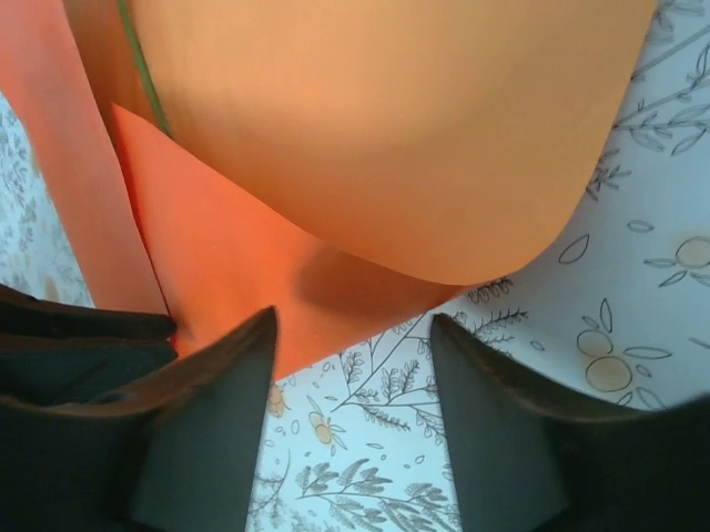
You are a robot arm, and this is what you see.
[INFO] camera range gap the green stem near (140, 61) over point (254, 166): 5.0 centimeters
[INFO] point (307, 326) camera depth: 20.9 centimeters
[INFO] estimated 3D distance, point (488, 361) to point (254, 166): 16.0 centimeters
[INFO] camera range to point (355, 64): 16.8 centimeters
